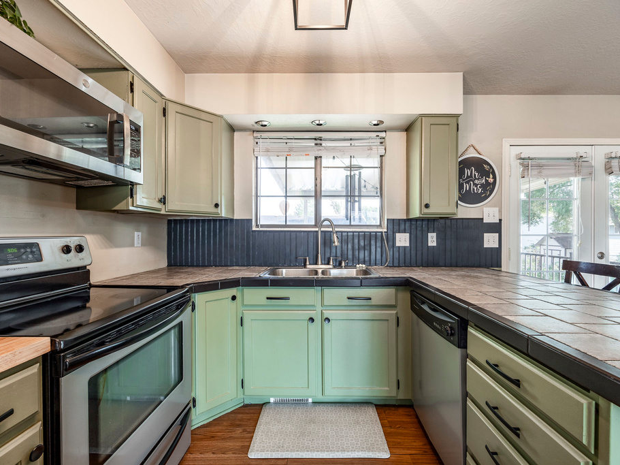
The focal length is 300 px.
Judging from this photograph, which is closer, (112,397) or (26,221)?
(112,397)

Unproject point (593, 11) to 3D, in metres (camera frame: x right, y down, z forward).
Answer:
(1.54, -1.20, 1.61)

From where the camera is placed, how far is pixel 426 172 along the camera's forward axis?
2.27 metres

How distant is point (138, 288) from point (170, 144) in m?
0.98

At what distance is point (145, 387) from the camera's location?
120 cm

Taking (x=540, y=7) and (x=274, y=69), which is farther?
(x=274, y=69)

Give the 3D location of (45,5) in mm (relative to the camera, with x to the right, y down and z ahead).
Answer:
(-1038, -891, 1175)

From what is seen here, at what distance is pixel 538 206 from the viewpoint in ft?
8.43

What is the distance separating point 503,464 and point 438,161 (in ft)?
6.12

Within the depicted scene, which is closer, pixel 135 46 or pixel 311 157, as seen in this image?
pixel 135 46

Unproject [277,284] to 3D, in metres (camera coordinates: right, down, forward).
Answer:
(-0.21, 0.34, 1.93)

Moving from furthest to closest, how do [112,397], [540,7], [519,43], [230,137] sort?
1. [230,137]
2. [519,43]
3. [540,7]
4. [112,397]

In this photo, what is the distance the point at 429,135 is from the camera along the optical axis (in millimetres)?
2260

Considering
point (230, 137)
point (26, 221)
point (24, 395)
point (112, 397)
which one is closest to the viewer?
point (24, 395)

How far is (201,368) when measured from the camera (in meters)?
1.75

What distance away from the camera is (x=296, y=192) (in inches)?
105

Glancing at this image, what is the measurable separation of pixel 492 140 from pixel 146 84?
106 inches

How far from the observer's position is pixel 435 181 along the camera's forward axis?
2266mm

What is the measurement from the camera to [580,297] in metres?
1.30

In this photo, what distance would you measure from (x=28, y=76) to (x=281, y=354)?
178cm

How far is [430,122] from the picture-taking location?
225 cm

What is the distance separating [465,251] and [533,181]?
852 mm

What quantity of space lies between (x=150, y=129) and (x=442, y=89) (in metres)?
2.05
